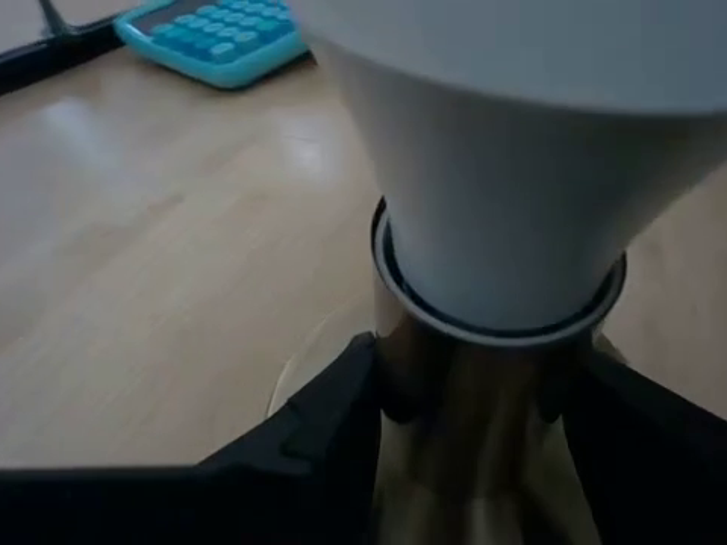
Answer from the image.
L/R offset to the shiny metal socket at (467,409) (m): 0.003 to the left
